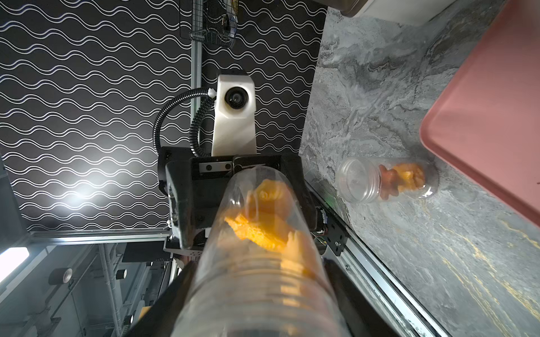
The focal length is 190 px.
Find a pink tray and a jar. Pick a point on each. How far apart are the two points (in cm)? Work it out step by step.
Pink tray: pixel (481, 124), depth ≈ 23.3 cm
Jar: pixel (370, 179), depth ≈ 25.2 cm
Difference across the image ≈ 14.3 cm
Depth difference = 25.2 - 23.3 = 1.9 cm
Straight-line distance = √(difference across the image² + depth difference²) = √(14.3² + 1.9²) = 14.4 cm
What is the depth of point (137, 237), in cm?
71.8
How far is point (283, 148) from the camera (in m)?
0.782
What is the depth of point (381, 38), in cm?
38.3
